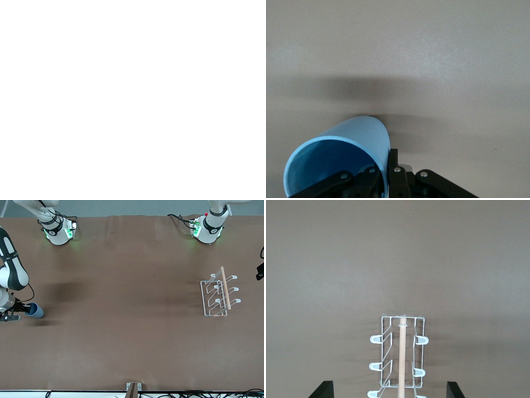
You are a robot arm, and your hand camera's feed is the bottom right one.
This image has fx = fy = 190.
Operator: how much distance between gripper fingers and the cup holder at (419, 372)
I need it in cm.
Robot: 30.3 cm.
